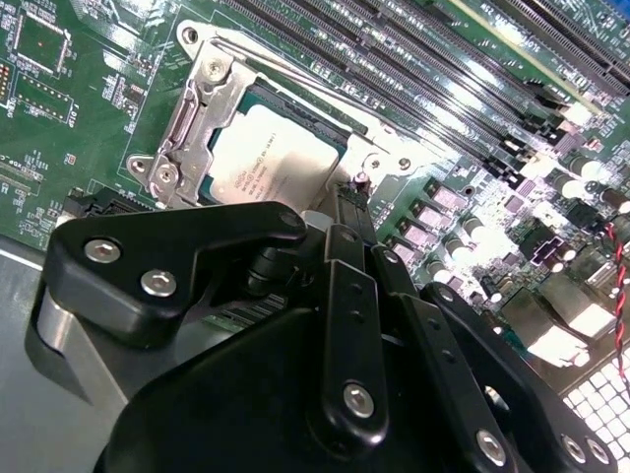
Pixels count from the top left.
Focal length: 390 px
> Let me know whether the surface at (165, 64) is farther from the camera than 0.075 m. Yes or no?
Yes.
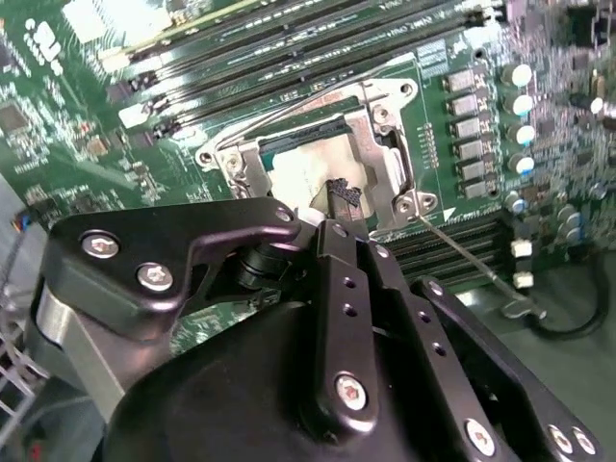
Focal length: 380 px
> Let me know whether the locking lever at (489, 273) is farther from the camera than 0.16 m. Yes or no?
Yes.
